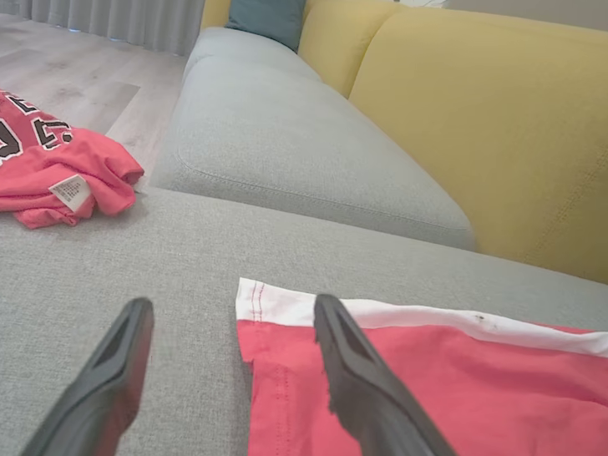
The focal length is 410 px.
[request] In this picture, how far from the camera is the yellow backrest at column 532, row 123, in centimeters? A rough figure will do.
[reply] Approximately 79 centimeters
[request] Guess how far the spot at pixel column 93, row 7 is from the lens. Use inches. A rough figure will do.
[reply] Approximately 125 inches
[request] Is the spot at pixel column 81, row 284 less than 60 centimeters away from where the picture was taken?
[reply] Yes
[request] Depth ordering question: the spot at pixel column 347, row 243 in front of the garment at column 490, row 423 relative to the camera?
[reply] No
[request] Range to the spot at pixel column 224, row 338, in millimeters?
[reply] Approximately 256 millimeters
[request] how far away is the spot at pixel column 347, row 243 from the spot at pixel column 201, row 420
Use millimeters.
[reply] Approximately 274 millimeters
